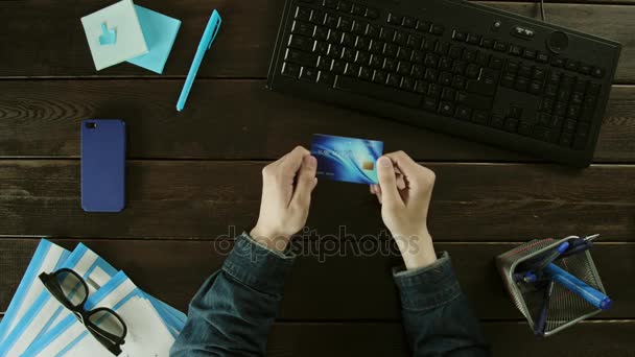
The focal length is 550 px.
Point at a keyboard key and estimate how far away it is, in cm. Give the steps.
Location: (377, 91)
Edge pixels: (335, 80), (420, 101)
Span in the image = √((420 − 335)² + (101 − 80)²) = 88 px
Actual span ≈ 11.1 cm
Depth = focal length × actual span / span in the image = 550 × 11.1 / 88 = 69.4 cm
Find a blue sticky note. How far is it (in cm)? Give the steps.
Location: (156, 39)
Edge pixels: (154, 71), (158, 13)
Span in the image = √((158 − 154)² + (71 − 13)²) = 58 px
Actual span ≈ 7.8 cm
Depth = focal length × actual span / span in the image = 550 × 7.8 / 58 = 74.0 cm
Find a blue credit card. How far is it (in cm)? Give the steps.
Location: (347, 158)
Edge pixels: (311, 151), (376, 164)
Span in the image = √((376 − 311)² + (164 − 151)²) = 66 px
Actual span ≈ 8.6 cm
Depth = focal length × actual span / span in the image = 550 × 8.6 / 66 = 71.7 cm
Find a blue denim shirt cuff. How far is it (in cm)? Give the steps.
Location: (258, 265)
Edge pixels: (231, 253), (285, 278)
Span in the image = √((285 − 231)² + (278 − 253)²) = 60 px
Actual span ≈ 7.5 cm
Depth = focal length × actual span / span in the image = 550 × 7.5 / 60 = 68.8 cm
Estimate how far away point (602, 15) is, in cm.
72.8
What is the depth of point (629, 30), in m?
0.730
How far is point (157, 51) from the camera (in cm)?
72.8
